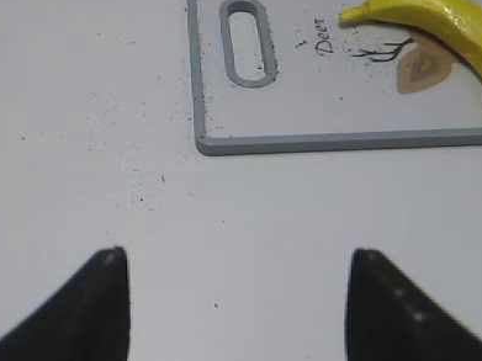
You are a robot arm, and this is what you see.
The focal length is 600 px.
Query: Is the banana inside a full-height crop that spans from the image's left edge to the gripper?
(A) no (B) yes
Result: A
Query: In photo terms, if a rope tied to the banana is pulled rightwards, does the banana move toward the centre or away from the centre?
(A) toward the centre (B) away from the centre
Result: B
